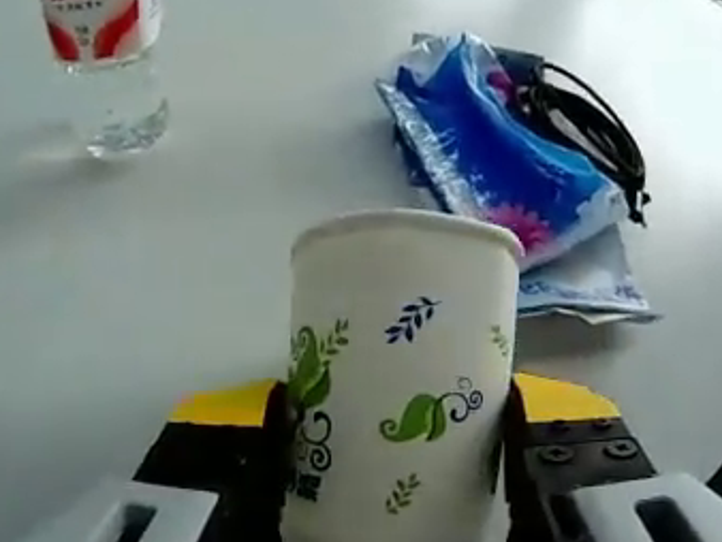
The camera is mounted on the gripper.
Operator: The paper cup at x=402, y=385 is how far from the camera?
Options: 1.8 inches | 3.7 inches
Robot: 3.7 inches
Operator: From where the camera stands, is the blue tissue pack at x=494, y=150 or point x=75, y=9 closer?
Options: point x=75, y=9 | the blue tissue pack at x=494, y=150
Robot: point x=75, y=9
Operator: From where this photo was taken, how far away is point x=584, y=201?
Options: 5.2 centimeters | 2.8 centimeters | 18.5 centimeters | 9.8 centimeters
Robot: 18.5 centimeters
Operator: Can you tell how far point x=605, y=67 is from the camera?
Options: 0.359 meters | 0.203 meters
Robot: 0.359 meters
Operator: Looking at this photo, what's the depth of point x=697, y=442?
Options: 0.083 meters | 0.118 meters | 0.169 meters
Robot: 0.169 meters
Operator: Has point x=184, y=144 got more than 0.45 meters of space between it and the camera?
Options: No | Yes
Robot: No
